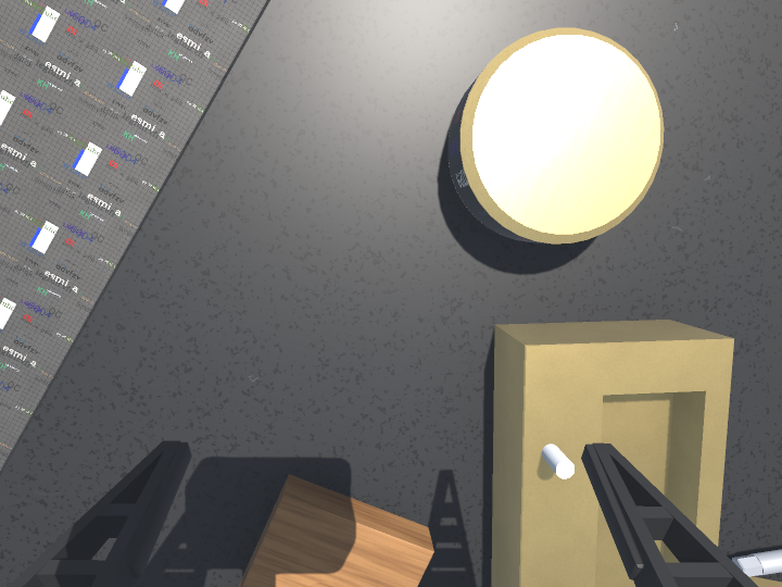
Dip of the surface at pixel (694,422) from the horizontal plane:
90 deg
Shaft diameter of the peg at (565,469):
0.7 cm
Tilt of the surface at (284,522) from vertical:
90 deg
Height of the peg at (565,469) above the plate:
1.5 cm
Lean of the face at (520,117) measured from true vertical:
90 deg
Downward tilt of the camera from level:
81 deg
